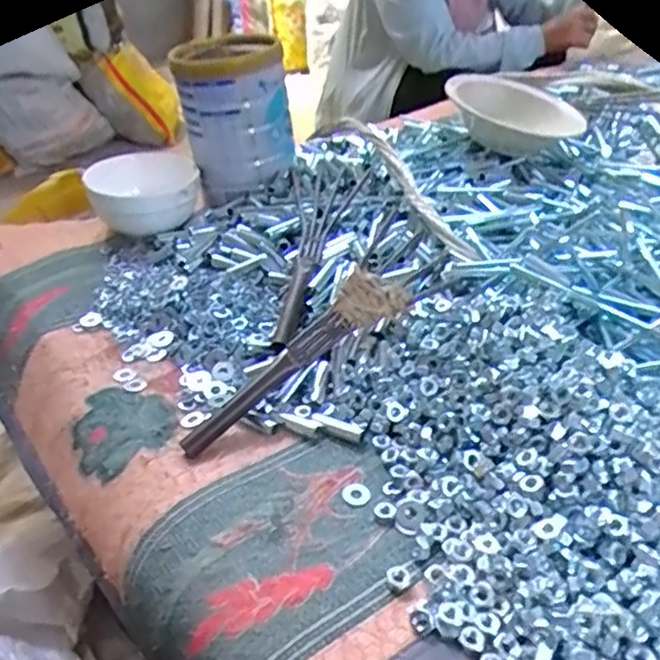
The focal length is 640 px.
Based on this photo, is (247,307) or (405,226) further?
(405,226)

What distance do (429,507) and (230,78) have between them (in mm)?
515

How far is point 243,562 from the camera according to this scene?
38.6 centimetres

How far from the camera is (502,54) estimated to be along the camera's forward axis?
4.337 feet

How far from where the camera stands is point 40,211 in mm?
881

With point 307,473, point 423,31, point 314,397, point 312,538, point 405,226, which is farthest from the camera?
point 423,31

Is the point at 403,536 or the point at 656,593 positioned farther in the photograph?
the point at 403,536

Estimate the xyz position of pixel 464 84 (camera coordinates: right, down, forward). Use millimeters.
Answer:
(171, -312, 812)

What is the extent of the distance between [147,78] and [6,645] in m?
2.445

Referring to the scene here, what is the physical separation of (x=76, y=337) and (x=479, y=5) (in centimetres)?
129.4

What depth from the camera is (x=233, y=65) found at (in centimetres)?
70.6

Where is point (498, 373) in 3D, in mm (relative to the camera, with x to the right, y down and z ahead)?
(117, 30, 441)

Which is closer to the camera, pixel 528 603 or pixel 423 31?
pixel 528 603

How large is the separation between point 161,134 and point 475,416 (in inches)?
92.48

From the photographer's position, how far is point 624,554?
0.368 meters

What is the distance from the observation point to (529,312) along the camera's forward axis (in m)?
0.476

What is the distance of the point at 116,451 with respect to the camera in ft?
1.561

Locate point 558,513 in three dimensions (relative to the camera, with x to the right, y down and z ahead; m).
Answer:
(0.138, 0.111, 0.385)

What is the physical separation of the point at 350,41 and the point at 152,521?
4.518ft

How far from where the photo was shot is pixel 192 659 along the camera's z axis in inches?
14.22

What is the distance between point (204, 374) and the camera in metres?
0.540

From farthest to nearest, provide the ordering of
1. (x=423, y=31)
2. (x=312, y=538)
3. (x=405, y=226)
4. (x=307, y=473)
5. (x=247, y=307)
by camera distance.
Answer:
(x=423, y=31), (x=405, y=226), (x=247, y=307), (x=307, y=473), (x=312, y=538)

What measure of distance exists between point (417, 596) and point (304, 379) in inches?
7.77
